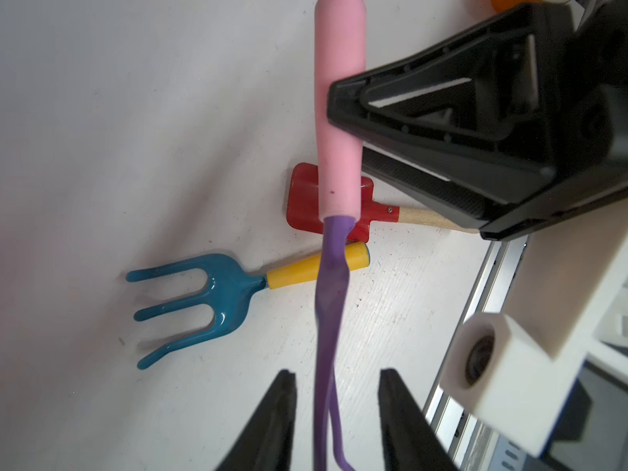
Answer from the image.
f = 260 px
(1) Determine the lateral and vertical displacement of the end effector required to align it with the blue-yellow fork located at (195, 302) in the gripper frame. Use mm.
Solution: 132 mm to the left, then 77 mm down
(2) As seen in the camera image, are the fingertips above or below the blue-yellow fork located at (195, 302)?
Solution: below
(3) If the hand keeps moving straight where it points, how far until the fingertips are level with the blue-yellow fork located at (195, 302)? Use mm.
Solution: about 127 mm
